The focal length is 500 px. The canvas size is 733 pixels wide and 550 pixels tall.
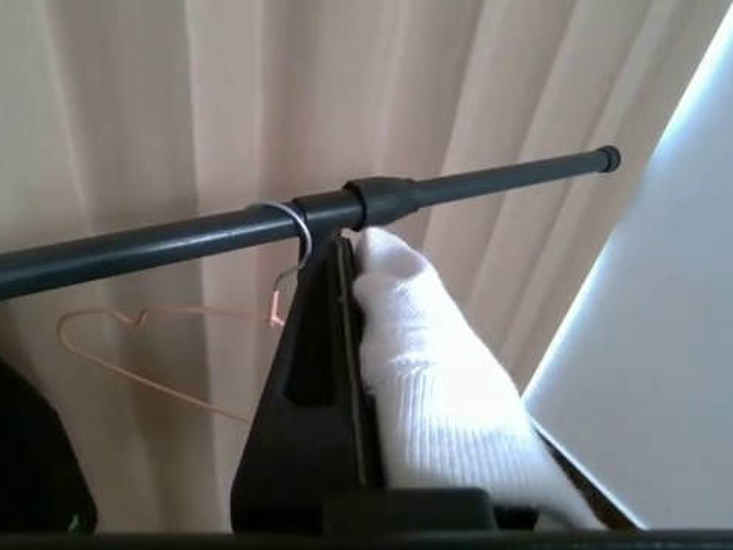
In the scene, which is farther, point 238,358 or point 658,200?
point 658,200

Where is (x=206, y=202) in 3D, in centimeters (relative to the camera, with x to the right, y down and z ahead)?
(-18.6, -8.5, 56.7)

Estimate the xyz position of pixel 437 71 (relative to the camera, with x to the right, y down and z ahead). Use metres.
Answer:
(0.093, -0.272, 0.677)

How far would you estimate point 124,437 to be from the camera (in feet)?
2.544

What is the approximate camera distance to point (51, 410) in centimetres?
51.6

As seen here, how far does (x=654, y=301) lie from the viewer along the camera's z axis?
1231mm

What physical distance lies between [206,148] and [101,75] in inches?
4.77

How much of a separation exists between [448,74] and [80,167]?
1.565 ft

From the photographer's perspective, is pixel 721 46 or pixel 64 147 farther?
pixel 721 46

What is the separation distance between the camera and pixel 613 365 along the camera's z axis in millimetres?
1356

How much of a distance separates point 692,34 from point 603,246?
49.0 centimetres

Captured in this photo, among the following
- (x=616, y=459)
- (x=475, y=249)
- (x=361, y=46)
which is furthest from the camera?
(x=616, y=459)

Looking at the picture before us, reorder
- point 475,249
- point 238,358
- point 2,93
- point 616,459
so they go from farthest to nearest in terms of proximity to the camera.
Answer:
point 616,459 > point 475,249 > point 238,358 > point 2,93

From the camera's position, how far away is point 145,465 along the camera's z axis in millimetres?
861

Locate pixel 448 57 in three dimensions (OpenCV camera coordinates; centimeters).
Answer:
(10.6, -28.8, 67.2)

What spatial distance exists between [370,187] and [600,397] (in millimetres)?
1307

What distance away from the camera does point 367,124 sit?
0.649 metres

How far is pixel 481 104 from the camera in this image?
748 mm

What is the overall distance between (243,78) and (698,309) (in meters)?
1.092

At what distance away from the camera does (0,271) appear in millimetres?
199

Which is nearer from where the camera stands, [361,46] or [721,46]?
[361,46]

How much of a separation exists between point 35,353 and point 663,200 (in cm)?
121.5

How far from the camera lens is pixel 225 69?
50.5 centimetres
